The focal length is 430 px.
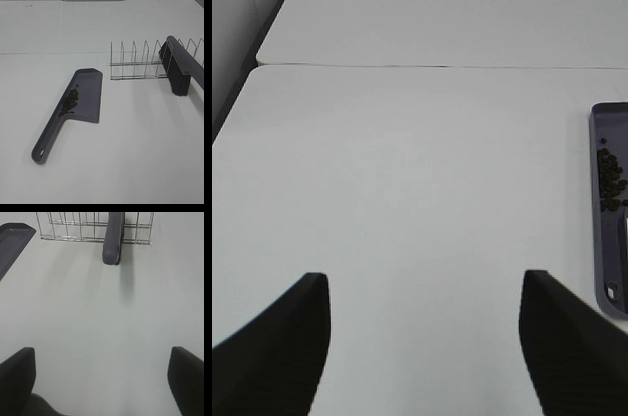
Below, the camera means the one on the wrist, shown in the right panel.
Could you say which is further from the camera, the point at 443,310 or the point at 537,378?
the point at 443,310

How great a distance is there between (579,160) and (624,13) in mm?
455

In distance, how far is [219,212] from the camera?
49.9 centimetres

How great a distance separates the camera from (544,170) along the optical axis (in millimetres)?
548

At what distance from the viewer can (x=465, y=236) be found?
18.88 inches

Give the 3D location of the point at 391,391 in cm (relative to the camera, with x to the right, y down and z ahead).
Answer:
(-2.4, 15.4, 37.1)

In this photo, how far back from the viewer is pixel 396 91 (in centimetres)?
65.4

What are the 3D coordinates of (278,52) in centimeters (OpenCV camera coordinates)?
(-24.3, -26.7, 73.1)

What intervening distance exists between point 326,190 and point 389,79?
0.247 meters

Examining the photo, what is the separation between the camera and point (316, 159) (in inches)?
21.90

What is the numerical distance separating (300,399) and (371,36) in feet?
2.486

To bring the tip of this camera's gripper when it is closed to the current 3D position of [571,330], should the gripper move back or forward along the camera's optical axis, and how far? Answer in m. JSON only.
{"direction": "back", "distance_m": 0.033}

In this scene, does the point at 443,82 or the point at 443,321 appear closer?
the point at 443,321

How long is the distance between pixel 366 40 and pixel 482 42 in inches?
8.20

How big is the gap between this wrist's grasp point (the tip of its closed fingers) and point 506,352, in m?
0.301

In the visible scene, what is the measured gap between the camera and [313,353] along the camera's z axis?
10.7cm

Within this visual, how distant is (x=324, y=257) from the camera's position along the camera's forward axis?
45.9 centimetres

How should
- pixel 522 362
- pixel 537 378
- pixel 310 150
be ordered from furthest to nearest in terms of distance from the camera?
pixel 310 150, pixel 522 362, pixel 537 378

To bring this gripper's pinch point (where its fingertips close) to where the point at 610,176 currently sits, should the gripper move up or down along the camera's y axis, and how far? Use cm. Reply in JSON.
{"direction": "up", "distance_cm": 6.6}

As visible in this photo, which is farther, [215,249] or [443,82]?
[443,82]

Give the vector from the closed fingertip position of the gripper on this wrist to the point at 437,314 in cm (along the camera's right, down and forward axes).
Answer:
(1.6, 7.6, 29.5)

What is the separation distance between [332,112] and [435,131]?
153mm

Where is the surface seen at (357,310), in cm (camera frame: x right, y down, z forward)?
(-6.1, 9.9, 41.9)

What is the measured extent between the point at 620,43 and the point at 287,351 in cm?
83.5

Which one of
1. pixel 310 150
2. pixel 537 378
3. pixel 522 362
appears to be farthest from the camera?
pixel 310 150

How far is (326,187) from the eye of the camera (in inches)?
20.69

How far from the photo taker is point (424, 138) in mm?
584
